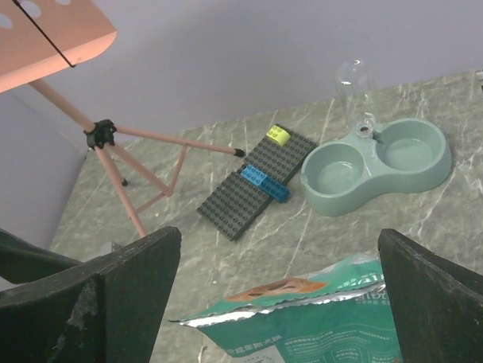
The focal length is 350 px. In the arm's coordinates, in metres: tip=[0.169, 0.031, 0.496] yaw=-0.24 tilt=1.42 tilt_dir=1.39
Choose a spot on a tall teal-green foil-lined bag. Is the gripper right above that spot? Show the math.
Tall teal-green foil-lined bag: pixel (306, 330)
Spot straight below the gripper: (339, 300)
Error right in the picture ≈ -0.045 m
Error up in the picture ≈ -0.009 m
Picture right, in the arm's axes = (cos(yaw), sin(yaw)) = (cos(-0.24), sin(-0.24)) = (0.971, -0.238)
Picture up, in the arm's axes = (-sin(yaw), cos(yaw)) = (0.238, 0.971)
Move = error right * picture right + error up * picture up = -0.045 * (0.971, -0.238) + (-0.009) * (0.238, 0.971) = (-0.046, 0.002) m
Target = tip + move = (0.169, 0.031) + (-0.046, 0.002) = (0.123, 0.033) m
Distance to move = sqrt((-0.046)^2 + 0.002^2) = 0.046 m
Lined up (within 0.02 m)? 0.046 >= 0.02, so no
